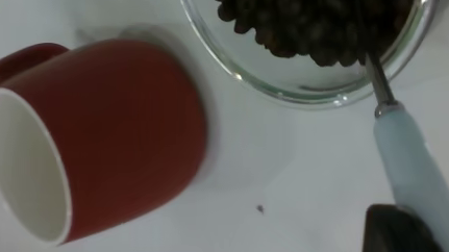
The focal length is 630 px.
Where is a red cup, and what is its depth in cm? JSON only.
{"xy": [96, 126], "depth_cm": 27.9}
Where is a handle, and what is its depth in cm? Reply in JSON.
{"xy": [15, 64], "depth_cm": 35.2}
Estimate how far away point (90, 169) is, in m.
0.273
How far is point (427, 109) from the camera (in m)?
0.238
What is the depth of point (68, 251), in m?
0.493
